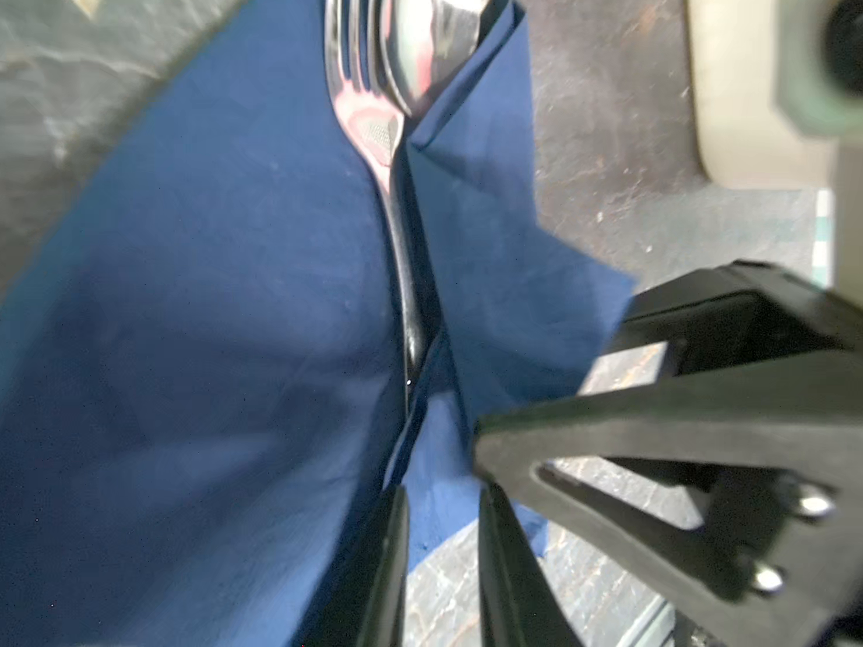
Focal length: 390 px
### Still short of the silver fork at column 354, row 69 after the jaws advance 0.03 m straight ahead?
Yes

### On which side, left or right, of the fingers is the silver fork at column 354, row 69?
Left

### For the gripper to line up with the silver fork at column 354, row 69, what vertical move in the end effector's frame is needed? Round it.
Up: 0.09 m

